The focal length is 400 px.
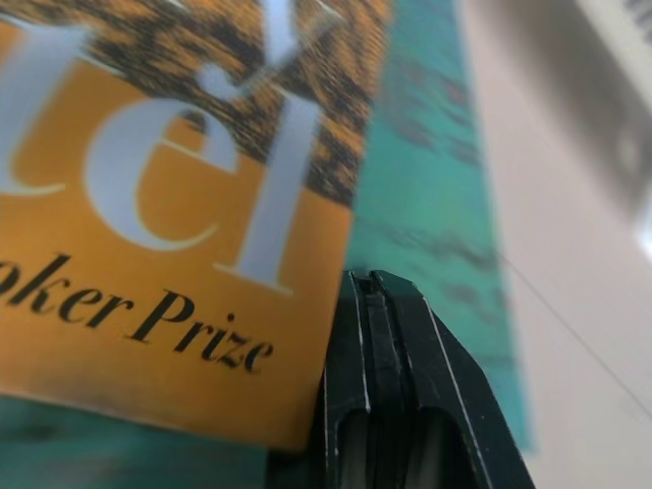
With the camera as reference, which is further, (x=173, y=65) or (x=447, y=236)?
(x=447, y=236)

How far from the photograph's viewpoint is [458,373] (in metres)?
0.063

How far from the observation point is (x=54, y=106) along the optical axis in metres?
0.064

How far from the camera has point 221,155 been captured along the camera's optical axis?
0.077 m

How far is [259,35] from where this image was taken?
89 millimetres

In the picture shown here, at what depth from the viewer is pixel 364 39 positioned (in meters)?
0.104

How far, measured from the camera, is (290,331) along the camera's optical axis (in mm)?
66

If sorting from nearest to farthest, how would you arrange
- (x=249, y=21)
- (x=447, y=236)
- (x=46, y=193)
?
1. (x=46, y=193)
2. (x=249, y=21)
3. (x=447, y=236)

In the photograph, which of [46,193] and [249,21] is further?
[249,21]

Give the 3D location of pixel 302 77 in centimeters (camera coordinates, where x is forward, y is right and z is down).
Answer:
(8.8, -0.4, -3.7)

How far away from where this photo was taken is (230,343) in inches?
2.52

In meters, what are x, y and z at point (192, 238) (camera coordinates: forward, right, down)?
(0.070, -0.022, -0.001)

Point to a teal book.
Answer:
(428, 174)

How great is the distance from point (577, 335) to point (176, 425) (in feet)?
0.751

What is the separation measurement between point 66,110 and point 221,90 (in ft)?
0.093

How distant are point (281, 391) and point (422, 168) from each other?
0.087m

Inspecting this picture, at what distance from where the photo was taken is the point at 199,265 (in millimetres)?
69

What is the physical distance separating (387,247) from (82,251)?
70 mm
